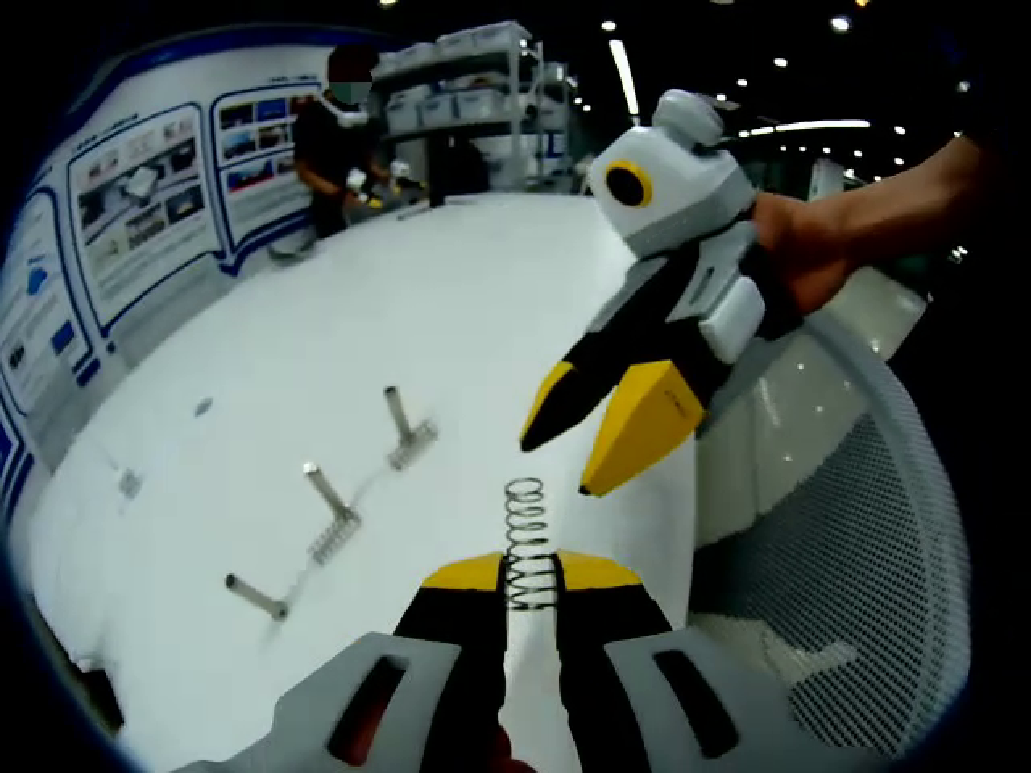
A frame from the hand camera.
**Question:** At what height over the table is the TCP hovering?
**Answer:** 10.1 cm.

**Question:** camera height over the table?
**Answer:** 22.1 cm.

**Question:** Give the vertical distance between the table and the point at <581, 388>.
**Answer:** 11.6 cm.

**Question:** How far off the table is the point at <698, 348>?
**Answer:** 15.9 cm.

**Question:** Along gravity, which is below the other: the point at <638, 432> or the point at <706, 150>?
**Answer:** The point at <638, 432>.

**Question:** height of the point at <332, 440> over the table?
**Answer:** 0.0 cm.

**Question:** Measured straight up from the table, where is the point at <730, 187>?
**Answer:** 21.7 cm.

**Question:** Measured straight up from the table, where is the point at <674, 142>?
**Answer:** 23.3 cm.

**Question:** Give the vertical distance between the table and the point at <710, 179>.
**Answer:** 21.8 cm.

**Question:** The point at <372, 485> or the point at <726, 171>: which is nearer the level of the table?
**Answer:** The point at <372, 485>.

